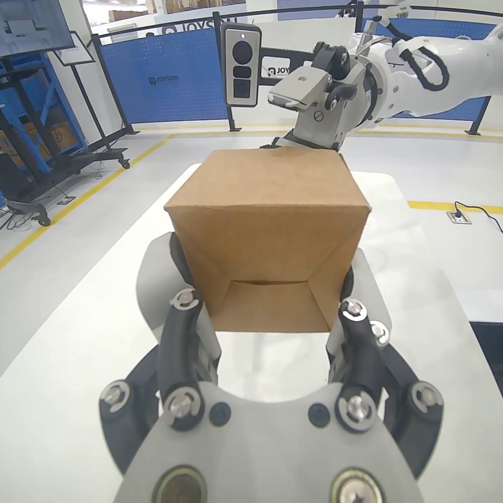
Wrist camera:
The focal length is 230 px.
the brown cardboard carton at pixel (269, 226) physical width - 7.5 centimetres
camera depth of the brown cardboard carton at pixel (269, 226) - 9.3 centimetres
